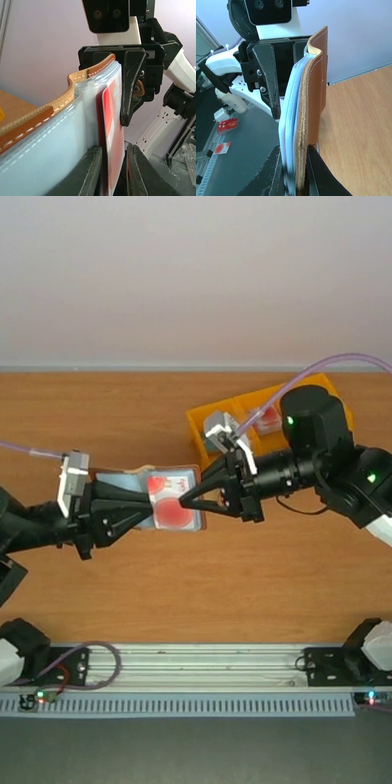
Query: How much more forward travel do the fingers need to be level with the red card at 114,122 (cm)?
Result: 1.4
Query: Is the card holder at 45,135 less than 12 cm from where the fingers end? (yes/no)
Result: Yes
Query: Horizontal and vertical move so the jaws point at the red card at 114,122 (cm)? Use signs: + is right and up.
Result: 0.0, 1.3
